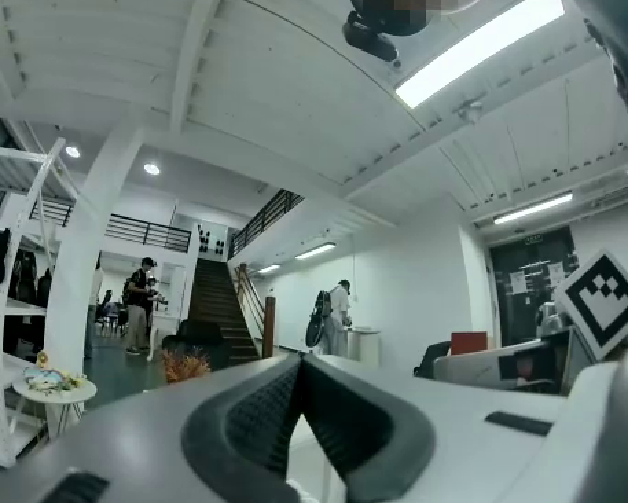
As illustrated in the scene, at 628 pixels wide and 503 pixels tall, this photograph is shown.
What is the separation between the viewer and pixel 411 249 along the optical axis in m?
2.925

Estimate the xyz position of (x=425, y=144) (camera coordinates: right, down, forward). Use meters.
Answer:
(0.998, -0.946, 1.628)

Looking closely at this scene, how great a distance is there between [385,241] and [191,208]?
6.513 metres

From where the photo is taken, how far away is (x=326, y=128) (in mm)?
1716

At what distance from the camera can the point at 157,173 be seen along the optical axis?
501.4cm

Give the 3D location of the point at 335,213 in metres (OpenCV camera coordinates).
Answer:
(0.346, -0.591, 3.199)

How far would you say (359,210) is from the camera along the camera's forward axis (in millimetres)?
2687

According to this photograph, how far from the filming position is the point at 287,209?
12.651 ft

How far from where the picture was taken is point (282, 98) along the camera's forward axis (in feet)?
4.643

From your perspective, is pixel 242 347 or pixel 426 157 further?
pixel 242 347

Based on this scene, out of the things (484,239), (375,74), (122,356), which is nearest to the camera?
(375,74)

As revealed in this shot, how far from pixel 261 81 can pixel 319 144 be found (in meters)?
0.805

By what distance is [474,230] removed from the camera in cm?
309.6

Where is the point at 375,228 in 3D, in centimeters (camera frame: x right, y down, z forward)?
(107.3, -39.4, 352.3)

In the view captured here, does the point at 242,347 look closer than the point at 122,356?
No

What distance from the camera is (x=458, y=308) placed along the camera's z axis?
2.236 metres

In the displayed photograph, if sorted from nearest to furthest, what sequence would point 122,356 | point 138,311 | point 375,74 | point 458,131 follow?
point 375,74, point 458,131, point 122,356, point 138,311

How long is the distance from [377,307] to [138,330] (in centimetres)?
396.5

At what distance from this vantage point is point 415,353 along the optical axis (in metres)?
2.509

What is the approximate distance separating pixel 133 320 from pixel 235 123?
3.335 metres

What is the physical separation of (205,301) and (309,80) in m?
4.258

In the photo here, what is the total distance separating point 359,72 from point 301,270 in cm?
427.8
